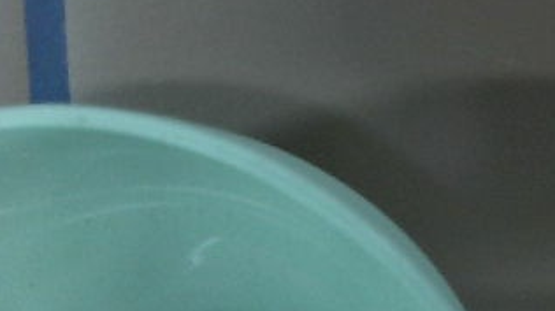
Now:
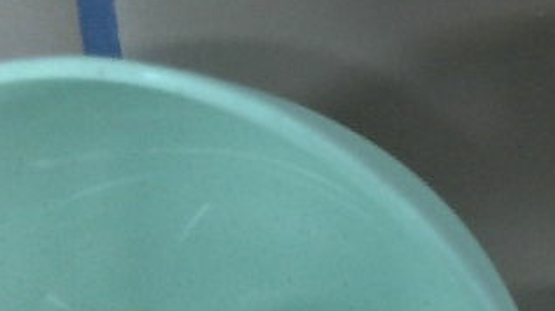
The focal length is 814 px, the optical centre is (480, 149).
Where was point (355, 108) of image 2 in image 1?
[314, 149]
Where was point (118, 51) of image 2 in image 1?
[65, 80]
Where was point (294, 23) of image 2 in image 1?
[255, 57]
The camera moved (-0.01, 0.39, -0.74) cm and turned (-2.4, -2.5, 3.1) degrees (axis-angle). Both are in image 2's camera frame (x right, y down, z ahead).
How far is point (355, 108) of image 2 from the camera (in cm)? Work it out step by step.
Same point in image 1: (314, 149)
Lens distortion: small
Corrected for the turn = (314, 149) rotated by (2.4, 2.5, -3.1) degrees = (350, 123)
Disparity in y = 123 - 108 = 15 px
Pixels from centre = 123 - 149 = -26 px
Depth = (focal length * move down - pixels from centre * move ahead) / disparity = (814 * 0.39 - (-26) * (-0.74)) / 15 = (317.46 - 19.24) / 15 = 298.22 / 15 = 19.9 cm
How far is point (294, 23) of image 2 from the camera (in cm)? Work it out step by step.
Same point in image 1: (255, 57)
Lens distortion: small
Corrected for the turn = (255, 57) rotated by (2.4, 2.5, -3.1) degrees = (286, 35)
Disparity in y = 35 - 23 = 12 px
Pixels from centre = 35 - 149 = -114 px
Depth = (focal length * move down - pixels from centre * move ahead) / disparity = (814 * 0.39 - (-114) * (-0.74)) / 12 = (317.46 - 84.36) / 12 = 233.1 / 12 = 19.4 cm
